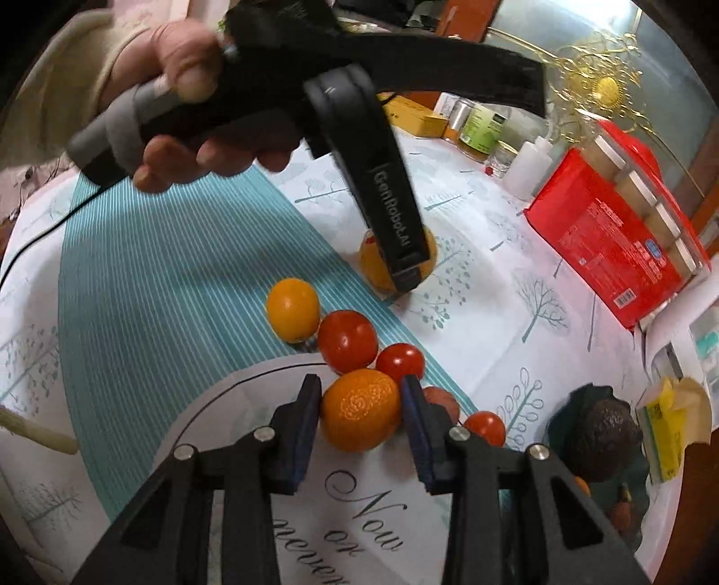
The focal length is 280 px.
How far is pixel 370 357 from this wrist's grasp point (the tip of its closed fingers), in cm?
1.7

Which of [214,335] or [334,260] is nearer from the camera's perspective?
[214,335]

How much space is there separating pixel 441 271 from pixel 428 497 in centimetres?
17.1

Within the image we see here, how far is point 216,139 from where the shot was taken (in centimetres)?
8.3

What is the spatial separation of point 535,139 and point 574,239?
0.719 feet

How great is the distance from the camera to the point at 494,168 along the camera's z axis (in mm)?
428

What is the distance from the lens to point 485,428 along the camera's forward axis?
0.130 m

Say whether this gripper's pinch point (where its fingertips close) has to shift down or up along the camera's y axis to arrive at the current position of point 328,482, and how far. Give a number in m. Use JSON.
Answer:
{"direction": "down", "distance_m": 0.048}

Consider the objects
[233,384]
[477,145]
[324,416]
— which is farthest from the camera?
[477,145]

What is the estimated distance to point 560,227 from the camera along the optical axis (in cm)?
30.4

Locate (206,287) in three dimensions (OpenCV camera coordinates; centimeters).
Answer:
(-9.9, -1.4, 15.7)

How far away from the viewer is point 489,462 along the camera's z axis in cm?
6.2

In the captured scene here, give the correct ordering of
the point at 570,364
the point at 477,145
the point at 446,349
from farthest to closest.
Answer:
the point at 477,145 > the point at 570,364 > the point at 446,349

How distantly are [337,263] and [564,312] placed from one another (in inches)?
10.06

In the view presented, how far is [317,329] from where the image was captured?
0.146 meters

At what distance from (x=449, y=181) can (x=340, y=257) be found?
24.1 cm

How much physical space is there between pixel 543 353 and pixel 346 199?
9.06 inches

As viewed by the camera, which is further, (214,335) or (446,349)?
(446,349)

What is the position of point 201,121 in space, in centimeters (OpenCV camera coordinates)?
(-6.2, -7.3, 7.5)

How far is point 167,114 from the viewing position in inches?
2.63

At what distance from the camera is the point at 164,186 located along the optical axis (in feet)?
0.299

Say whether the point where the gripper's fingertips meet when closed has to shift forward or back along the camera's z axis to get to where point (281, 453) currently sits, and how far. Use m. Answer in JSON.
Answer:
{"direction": "back", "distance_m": 0.057}

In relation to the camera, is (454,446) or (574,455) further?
(574,455)

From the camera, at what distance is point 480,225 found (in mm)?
290

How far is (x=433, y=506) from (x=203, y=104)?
215 mm

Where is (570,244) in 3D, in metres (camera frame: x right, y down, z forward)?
(0.306, -0.095, 0.305)

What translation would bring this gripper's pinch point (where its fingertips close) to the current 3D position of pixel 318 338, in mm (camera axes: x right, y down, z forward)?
(-24, -21, 17)
